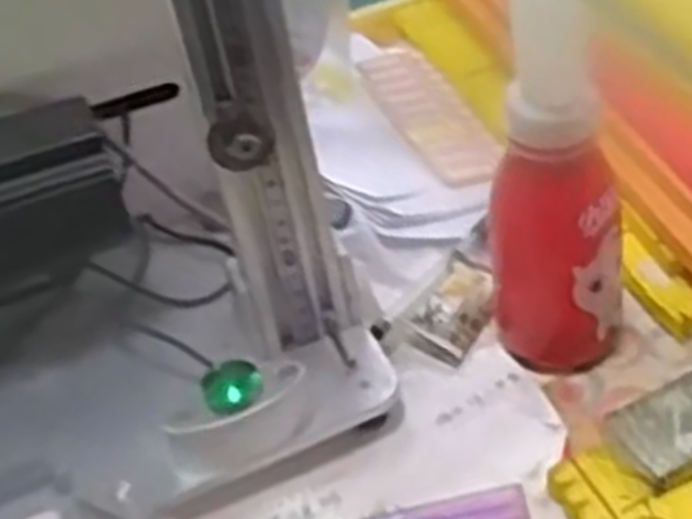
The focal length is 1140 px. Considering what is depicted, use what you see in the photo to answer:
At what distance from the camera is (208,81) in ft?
1.45

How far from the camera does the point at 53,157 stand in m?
0.51

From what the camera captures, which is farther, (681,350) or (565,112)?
(681,350)

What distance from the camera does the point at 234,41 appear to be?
17.18 inches

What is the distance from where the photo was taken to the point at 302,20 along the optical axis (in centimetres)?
69.8

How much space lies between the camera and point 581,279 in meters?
0.48

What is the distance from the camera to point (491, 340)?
1.763 ft

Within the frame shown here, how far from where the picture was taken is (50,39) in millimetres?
540

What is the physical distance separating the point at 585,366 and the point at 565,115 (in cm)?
13.4

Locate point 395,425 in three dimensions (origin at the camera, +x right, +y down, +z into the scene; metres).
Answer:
(0.023, 0.073, 0.512)

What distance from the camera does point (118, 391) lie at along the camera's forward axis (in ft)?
1.76

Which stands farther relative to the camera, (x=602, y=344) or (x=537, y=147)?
(x=602, y=344)

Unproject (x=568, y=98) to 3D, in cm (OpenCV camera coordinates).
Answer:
(8.8, -6.3, 44.0)

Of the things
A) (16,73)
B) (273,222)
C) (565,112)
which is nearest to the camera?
(565,112)

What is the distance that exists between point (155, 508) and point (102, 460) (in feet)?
0.13

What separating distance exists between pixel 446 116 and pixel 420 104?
2.6cm

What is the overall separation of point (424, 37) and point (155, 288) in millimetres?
288

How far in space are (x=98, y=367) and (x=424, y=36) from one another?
341 mm

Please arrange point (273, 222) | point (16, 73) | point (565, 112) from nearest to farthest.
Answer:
1. point (565, 112)
2. point (273, 222)
3. point (16, 73)

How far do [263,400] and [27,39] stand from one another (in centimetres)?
20.1

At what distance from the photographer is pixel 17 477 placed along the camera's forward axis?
1.668ft

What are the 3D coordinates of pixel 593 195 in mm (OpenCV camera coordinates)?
(102, -26, 459)

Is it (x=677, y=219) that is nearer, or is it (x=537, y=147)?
(x=537, y=147)
